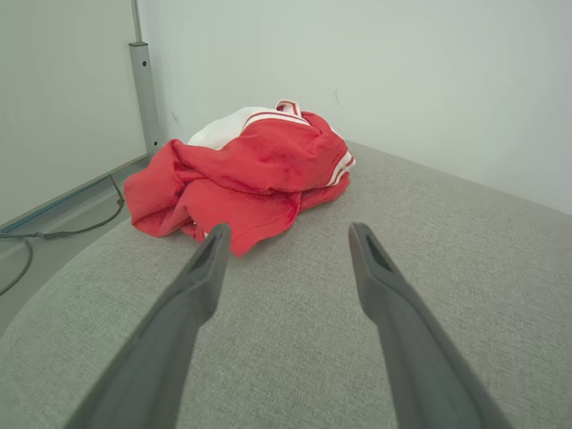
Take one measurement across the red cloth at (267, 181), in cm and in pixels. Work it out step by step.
Actual span ≈ 21.4 cm
Edges: (132, 216), (353, 160)
Span in pixels = sqrt((353 - 132)^2 + (216 - 160)^2) = 228 px
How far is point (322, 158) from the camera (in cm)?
26.8
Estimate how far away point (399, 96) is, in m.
0.56
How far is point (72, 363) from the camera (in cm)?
18.1
